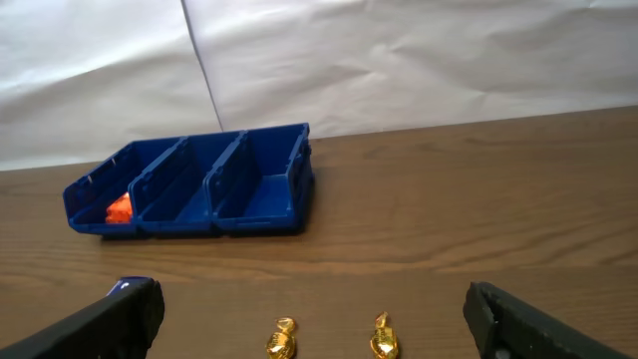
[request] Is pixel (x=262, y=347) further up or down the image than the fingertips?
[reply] Down.
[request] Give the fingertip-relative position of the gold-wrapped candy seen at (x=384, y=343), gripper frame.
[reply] Right 2 inches, down 6 inches and forward 3 inches.
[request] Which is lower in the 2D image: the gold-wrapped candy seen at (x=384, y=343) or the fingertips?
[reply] The gold-wrapped candy seen at (x=384, y=343).
